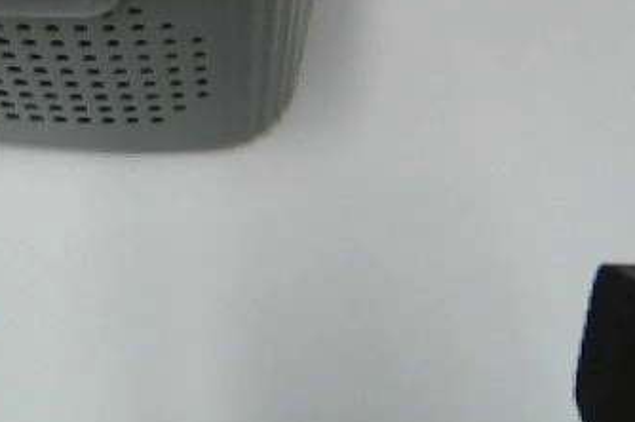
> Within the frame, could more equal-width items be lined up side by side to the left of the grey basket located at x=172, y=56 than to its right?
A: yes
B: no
B: no
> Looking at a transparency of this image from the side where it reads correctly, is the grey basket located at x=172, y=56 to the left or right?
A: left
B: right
A: left
